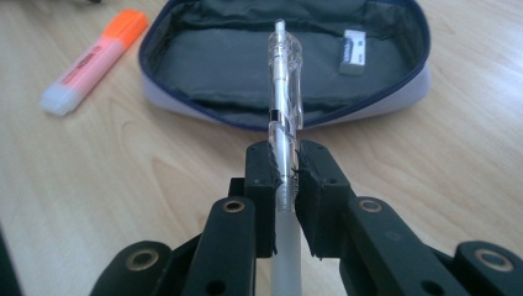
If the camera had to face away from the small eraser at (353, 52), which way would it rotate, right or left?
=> left
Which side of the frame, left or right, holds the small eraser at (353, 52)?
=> right
